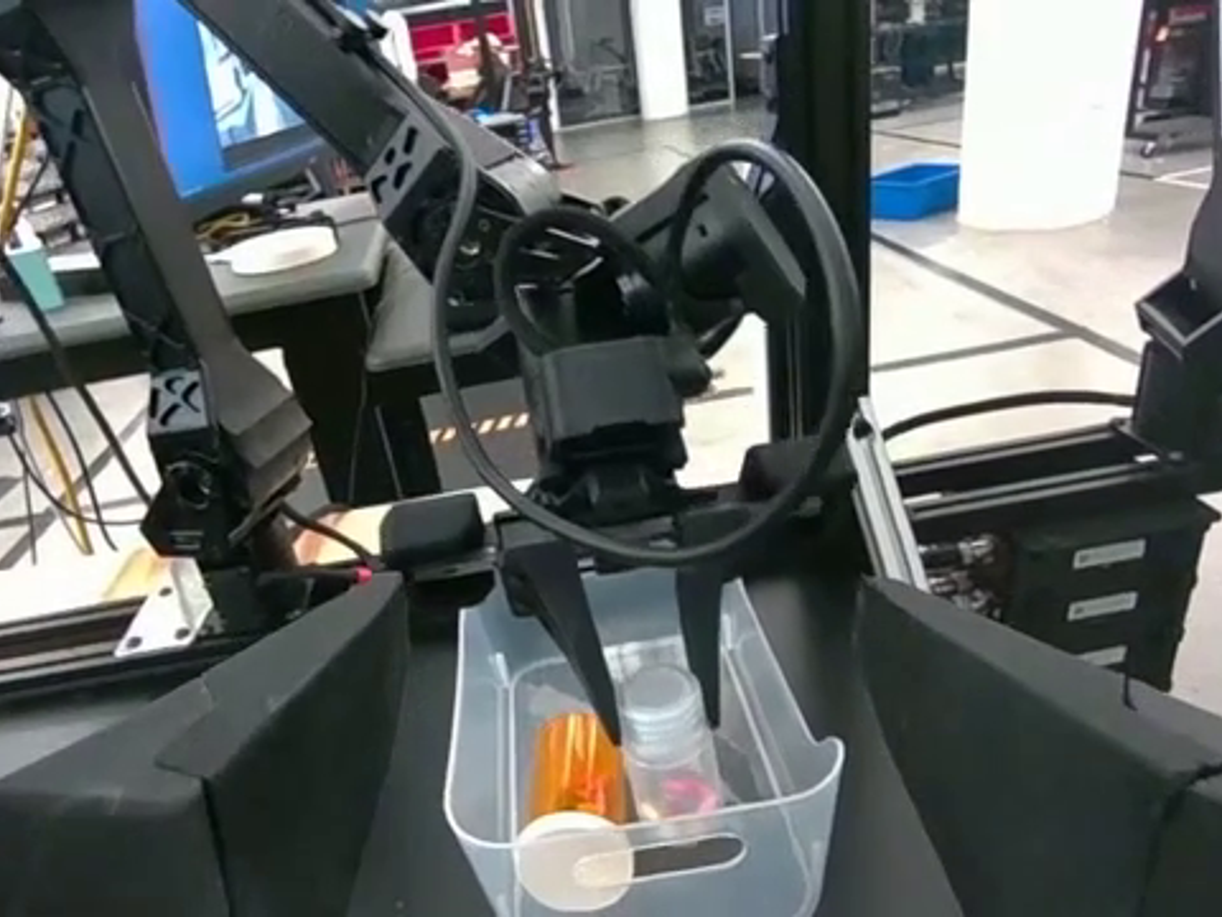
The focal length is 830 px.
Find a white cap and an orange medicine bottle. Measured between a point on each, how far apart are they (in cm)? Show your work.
White cap: pixel (574, 854), depth ≈ 28.5 cm
Orange medicine bottle: pixel (574, 752), depth ≈ 34.7 cm
Offset in the image plane ≈ 1.4 cm
Depth offset = 34.7 - 28.5 = 6.2 cm
Distance = √(offset in the image plane² + depth offset²) = √(1.4² + 6.2²) = 6.4 cm
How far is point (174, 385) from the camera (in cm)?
45.3
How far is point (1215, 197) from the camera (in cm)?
45.6
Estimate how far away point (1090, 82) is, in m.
3.187
